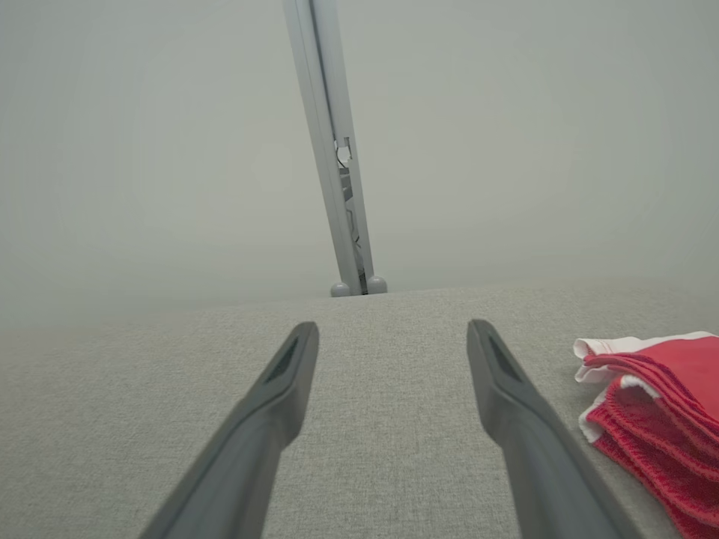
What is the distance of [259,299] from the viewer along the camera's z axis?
2.534 feet

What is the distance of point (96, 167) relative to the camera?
681 millimetres

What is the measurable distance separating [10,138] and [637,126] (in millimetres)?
1052

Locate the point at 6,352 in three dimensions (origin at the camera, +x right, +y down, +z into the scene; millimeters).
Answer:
(-403, 94, 429)

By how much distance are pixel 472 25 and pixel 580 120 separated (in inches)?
8.87

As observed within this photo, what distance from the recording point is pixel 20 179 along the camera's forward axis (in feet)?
2.296

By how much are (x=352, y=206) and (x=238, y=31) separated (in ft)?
1.011

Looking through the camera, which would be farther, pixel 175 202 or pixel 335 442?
pixel 175 202

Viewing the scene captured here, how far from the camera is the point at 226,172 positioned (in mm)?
669

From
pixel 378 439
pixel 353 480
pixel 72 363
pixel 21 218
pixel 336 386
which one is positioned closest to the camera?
pixel 353 480

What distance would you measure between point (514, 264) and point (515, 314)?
1.305ft

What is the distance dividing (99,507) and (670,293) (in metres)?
0.511

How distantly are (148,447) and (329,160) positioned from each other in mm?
511

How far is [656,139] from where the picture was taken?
1.908ft

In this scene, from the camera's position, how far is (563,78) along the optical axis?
22.11 inches

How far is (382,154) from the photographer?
25.19 inches

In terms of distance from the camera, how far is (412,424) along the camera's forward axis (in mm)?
236

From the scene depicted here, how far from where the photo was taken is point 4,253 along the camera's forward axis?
76.9 cm

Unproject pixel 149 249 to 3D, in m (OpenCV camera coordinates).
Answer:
(-0.404, -0.037, 0.744)

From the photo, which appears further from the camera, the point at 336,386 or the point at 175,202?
the point at 175,202

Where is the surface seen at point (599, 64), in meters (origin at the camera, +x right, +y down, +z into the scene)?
(0.362, -0.312, 0.547)

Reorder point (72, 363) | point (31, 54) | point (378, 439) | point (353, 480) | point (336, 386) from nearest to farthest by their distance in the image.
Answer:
point (353, 480) → point (378, 439) → point (336, 386) → point (72, 363) → point (31, 54)
